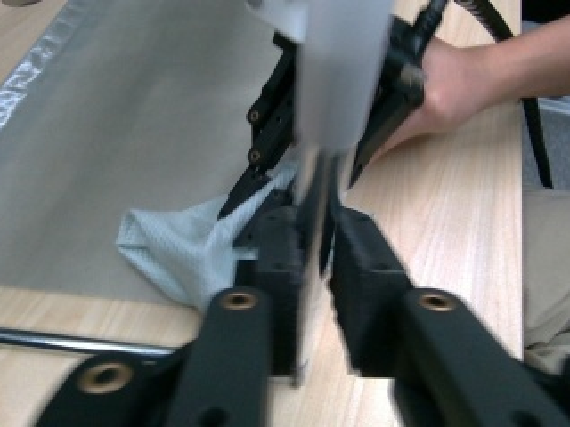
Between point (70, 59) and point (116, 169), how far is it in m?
About 0.152 m
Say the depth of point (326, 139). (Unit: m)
About 0.079 m
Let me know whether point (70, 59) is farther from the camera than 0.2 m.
Yep
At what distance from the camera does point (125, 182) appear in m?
About 0.274 m
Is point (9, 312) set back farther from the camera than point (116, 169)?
Nope
